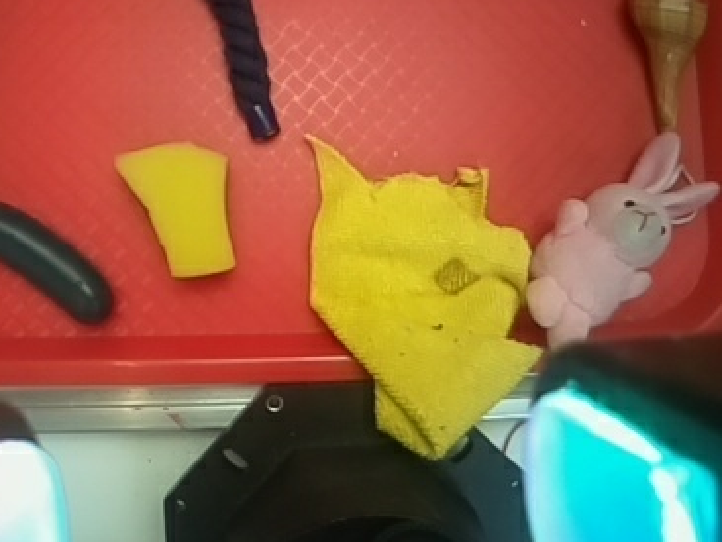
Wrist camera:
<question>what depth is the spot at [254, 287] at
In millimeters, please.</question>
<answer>273</answer>
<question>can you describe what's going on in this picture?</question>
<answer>a yellow cloth is draped over the edge of a red tray, next to a pink stuffed bunny. a yellow block-like piece, a dark twisted object, a dark curved object and part of a wooden item are also in the tray. parts of the gripper show along the bottom of the view.</answer>
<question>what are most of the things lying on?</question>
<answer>a red textured tray</answer>
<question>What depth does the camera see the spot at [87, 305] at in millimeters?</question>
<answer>251</answer>
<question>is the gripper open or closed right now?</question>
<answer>it looks open</answer>
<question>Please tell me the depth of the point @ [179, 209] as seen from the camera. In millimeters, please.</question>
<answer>249</answer>
